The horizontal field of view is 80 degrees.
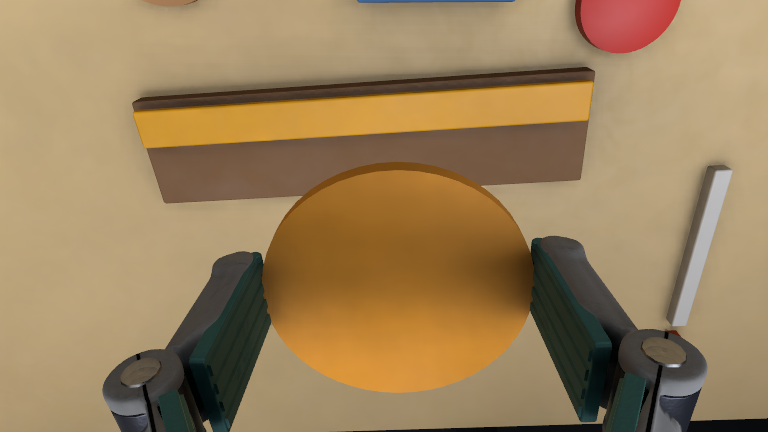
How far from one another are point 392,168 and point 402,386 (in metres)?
0.08

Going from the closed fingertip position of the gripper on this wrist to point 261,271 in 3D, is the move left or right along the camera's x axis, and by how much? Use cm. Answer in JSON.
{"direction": "left", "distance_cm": 4.0}

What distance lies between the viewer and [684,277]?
439 millimetres

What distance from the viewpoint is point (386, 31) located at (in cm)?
35.3

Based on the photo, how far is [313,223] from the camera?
0.412ft

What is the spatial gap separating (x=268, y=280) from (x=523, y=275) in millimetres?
74

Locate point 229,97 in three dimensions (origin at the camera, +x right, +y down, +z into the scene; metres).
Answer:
(-0.121, -0.093, 0.361)

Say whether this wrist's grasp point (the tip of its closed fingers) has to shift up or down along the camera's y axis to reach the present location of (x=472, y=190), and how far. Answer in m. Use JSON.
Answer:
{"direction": "up", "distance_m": 0.029}

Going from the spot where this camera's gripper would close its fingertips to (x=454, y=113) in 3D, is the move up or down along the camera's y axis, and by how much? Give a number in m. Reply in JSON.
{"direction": "up", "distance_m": 0.100}

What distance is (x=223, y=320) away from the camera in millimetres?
109

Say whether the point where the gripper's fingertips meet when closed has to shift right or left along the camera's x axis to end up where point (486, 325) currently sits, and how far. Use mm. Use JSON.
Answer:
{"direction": "right", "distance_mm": 27}

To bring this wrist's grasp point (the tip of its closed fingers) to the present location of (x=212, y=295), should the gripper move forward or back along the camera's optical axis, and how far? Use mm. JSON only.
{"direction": "back", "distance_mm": 17}

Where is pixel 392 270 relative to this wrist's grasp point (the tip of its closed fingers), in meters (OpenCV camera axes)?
(-0.001, -0.006, -0.002)

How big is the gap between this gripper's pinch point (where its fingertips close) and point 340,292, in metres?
0.02

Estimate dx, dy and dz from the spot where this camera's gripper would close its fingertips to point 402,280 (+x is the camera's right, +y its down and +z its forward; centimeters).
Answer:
(0.2, -0.3, -0.1)

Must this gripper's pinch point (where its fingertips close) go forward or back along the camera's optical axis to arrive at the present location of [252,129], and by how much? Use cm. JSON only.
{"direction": "forward", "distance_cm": 22.5}

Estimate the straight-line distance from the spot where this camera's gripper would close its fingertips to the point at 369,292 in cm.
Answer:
0.8

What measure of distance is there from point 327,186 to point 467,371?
3.05 inches

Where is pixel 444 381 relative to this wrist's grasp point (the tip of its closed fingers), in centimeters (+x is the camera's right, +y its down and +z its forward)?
(1.6, 3.3, 1.8)

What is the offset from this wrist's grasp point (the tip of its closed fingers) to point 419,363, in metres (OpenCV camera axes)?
(0.008, 0.026, 0.014)
